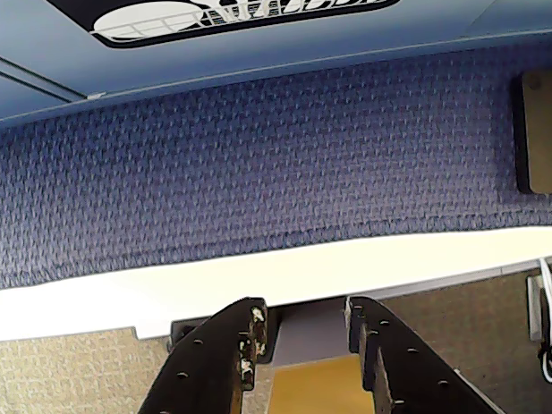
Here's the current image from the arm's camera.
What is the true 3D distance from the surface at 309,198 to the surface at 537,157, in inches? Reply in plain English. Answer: Going straight from the surface at 309,198 to the surface at 537,157 covers 5.0 in.
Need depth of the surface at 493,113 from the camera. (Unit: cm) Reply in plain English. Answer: The surface at 493,113 appears at a camera distance of 32.2 cm.
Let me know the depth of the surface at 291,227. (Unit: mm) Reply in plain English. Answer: Seen from the camera, the surface at 291,227 lies at a depth of 334 mm.
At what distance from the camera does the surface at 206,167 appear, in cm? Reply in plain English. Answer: The range from the camera to the surface at 206,167 is 33.1 cm.
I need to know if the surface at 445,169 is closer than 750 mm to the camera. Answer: Yes.
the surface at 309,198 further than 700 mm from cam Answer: No.
